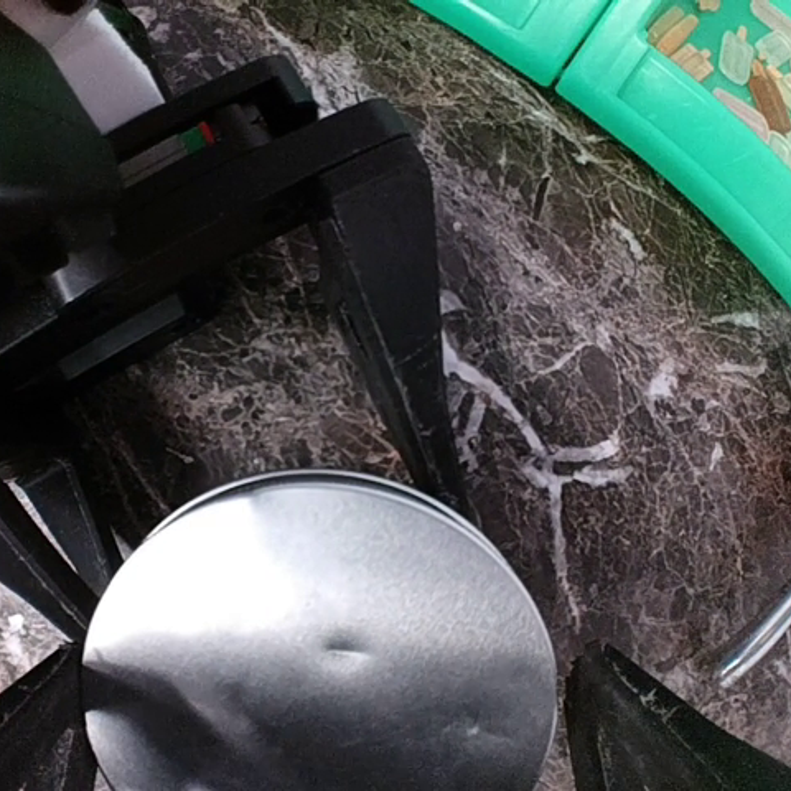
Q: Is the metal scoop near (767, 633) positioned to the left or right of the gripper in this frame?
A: right
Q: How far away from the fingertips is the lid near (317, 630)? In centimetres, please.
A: ~1.9 cm
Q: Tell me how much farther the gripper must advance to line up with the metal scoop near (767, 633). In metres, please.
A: ~0.022 m
